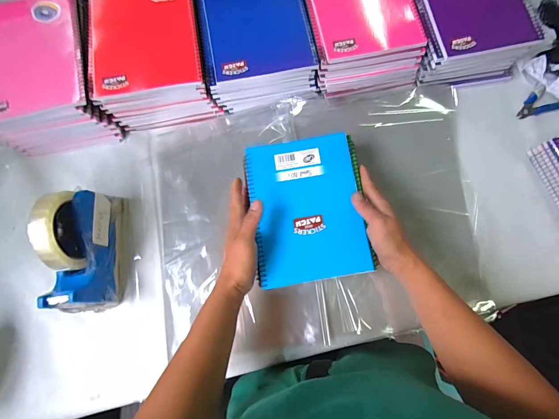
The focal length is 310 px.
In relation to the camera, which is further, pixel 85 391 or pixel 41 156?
pixel 41 156

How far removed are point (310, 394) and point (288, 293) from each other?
178mm

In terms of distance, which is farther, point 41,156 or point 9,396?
point 41,156

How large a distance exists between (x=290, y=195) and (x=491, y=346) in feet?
0.933

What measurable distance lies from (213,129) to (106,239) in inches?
9.05

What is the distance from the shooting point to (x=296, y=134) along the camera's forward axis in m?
0.522

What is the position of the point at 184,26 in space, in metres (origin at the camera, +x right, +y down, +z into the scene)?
(-0.136, -0.268, 0.476)

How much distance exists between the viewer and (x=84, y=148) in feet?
1.783

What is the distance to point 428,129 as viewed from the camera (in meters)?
0.492

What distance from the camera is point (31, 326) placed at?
48.2 centimetres

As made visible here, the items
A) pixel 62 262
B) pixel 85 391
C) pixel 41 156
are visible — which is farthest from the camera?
pixel 41 156

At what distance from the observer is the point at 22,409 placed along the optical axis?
456 mm

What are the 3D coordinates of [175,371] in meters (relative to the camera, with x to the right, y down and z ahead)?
(-0.105, 0.167, 0.335)

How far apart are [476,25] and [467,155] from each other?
0.187 meters

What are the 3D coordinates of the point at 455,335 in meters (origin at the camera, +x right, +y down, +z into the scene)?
(0.181, 0.129, 0.306)

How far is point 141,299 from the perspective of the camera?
46.4cm

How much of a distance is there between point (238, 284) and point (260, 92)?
0.961 feet

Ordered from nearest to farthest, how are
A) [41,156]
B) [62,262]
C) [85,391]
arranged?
[62,262], [85,391], [41,156]

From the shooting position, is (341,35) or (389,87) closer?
(341,35)

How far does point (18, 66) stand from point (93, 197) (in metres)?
0.255

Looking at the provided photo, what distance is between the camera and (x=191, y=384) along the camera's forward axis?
334 millimetres

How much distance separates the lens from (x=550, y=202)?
0.445 metres

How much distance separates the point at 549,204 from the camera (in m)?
0.445
